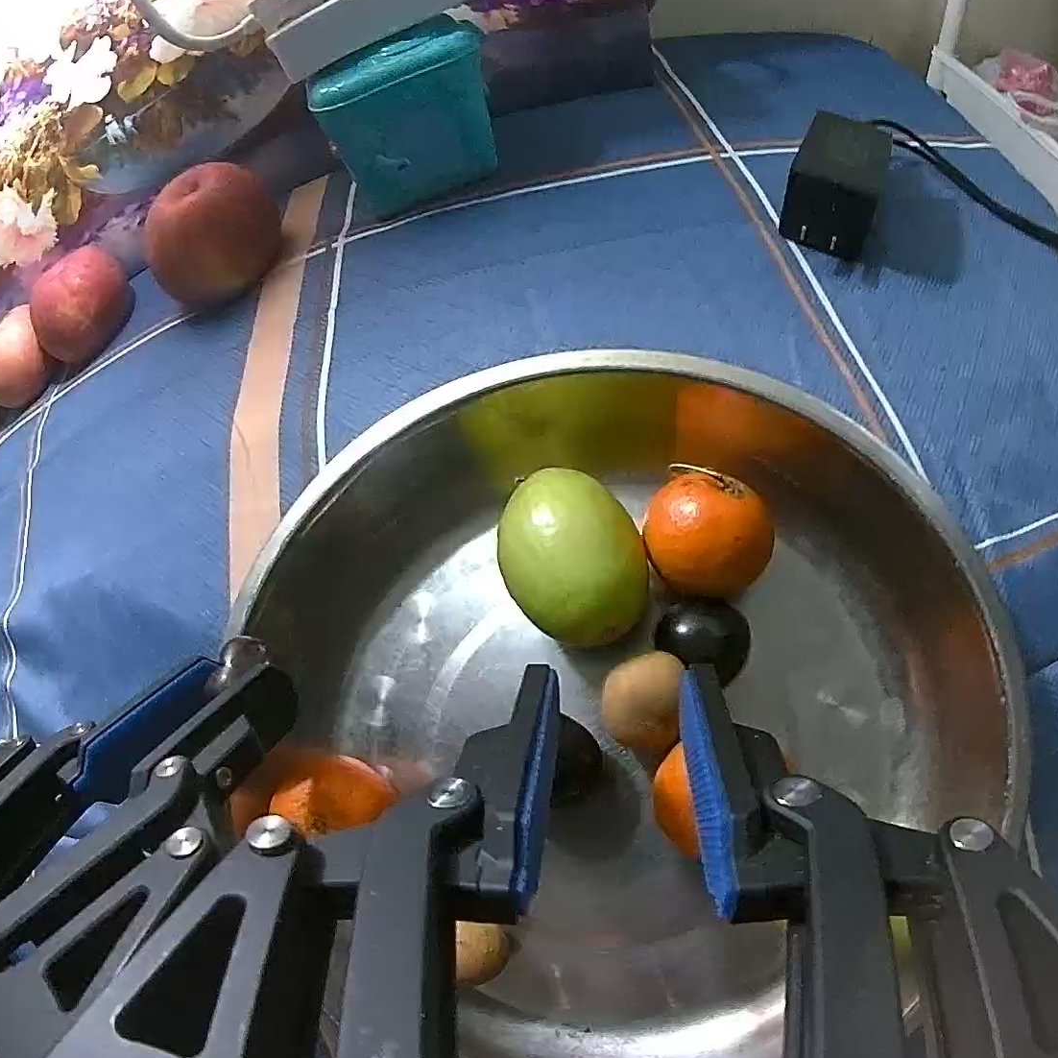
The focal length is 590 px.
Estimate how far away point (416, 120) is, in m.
0.21
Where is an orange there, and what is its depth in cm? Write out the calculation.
Position in the image: (709, 536)
Opposite edges: (645, 524), (772, 545)
Span in the image = sqrt((772 - 645)**2 + (545 - 524)**2) = 129 px
Actual span ~ 3.5 cm
Distance = focal length * actual span / span in the image = 590 * 3.5 / 129 = 16.0 cm
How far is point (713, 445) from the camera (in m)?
0.18
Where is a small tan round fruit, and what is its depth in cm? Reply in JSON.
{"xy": [640, 696], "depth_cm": 14.9}
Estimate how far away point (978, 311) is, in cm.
21.0
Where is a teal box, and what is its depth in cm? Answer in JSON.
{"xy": [400, 108], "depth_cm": 20.2}
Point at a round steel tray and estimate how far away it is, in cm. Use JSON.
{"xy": [885, 675], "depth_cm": 16.2}
